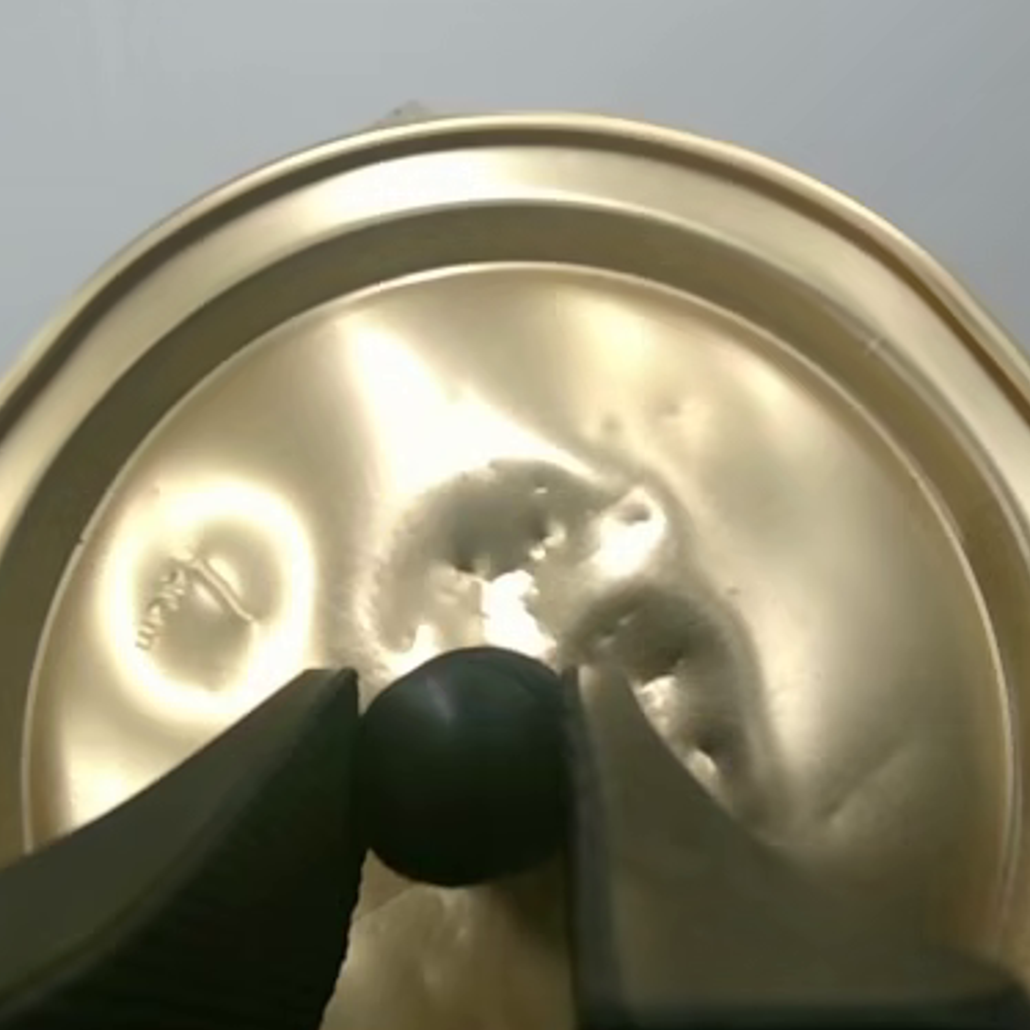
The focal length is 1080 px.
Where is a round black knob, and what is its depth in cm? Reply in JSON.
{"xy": [461, 791], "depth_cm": 11.8}
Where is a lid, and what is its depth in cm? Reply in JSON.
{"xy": [571, 392], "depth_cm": 14.6}
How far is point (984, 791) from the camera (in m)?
0.136
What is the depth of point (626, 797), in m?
0.084
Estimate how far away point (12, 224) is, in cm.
39.3
